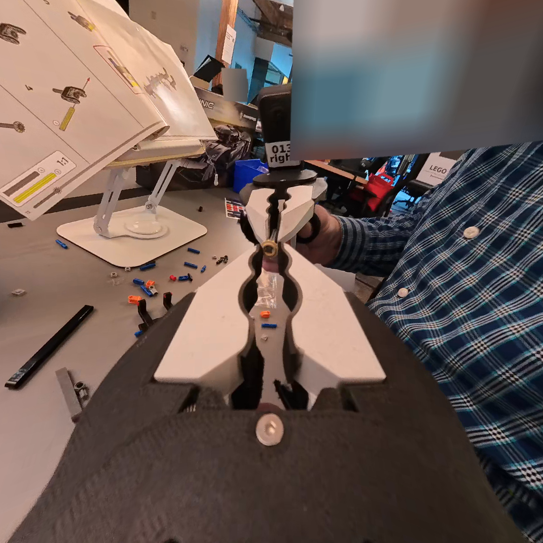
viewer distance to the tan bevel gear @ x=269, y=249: 5.9 inches.
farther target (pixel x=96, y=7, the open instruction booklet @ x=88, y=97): Pixel x=96, y=7.
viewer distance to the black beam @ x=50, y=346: 9.1 inches.
